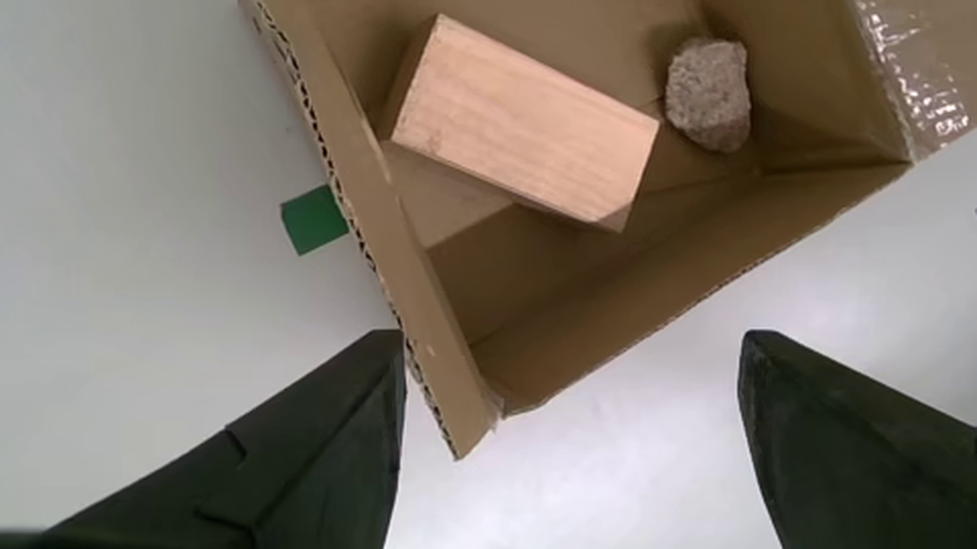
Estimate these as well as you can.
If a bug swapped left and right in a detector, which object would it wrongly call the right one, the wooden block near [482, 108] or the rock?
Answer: the wooden block
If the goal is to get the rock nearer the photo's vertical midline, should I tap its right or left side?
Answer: right
